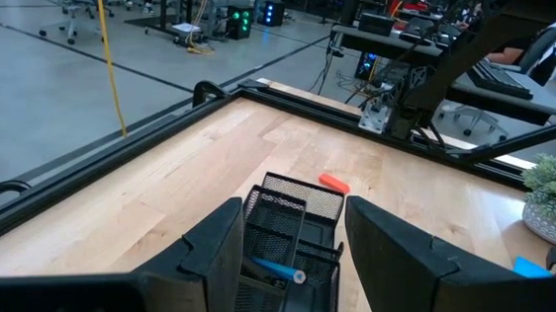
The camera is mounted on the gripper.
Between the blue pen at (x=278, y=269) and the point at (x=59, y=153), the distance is 196.1 centimeters.
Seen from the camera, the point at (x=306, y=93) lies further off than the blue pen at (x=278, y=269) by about 62.3 centimeters.
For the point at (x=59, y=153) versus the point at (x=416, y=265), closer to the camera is the point at (x=416, y=265).
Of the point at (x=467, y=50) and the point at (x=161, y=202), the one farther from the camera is the point at (x=467, y=50).
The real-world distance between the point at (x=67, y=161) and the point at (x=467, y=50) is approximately 190.2 centimeters.
